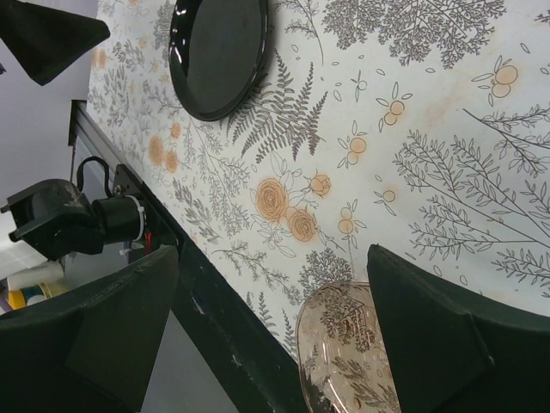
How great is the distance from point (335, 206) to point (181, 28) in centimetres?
25.8

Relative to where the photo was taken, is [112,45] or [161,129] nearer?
[161,129]

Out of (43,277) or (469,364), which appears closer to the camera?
(469,364)

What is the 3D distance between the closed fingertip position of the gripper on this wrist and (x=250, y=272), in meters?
0.20

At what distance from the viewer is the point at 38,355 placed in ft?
0.20

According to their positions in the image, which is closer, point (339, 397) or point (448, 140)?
point (448, 140)

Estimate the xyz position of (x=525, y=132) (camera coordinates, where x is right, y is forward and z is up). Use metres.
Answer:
(0.132, 0.176, 0.041)

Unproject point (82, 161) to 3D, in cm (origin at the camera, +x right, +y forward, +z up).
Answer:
(-35.5, 61.7, 9.0)

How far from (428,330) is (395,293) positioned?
25 mm

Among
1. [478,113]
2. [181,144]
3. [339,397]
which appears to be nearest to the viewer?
[478,113]

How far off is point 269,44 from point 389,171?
0.512ft

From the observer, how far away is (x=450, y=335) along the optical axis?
0.08m

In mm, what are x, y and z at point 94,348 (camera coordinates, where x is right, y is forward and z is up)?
(-44, 81, -33)

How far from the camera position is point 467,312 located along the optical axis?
0.250 feet

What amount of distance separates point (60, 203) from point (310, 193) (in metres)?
0.29

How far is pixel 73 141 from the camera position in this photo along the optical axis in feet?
2.19

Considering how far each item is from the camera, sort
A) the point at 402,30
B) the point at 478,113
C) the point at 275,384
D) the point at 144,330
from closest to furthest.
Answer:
the point at 144,330
the point at 478,113
the point at 402,30
the point at 275,384

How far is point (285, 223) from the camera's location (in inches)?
11.78

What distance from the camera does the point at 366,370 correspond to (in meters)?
0.26

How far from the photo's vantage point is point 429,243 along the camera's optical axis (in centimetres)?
21.6

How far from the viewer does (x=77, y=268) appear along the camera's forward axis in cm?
74.1

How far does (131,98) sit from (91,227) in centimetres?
19.6

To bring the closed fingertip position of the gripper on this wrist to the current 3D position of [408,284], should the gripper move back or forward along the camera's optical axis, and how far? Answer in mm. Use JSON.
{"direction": "back", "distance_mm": 46}

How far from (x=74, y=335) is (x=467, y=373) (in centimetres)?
8.5

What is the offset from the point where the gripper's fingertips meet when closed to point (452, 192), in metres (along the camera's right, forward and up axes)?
(0.109, 0.054, 0.030)

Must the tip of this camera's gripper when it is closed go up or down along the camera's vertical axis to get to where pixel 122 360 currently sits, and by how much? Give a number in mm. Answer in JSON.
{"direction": "down", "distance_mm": 24}

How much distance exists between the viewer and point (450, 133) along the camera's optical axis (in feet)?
0.66
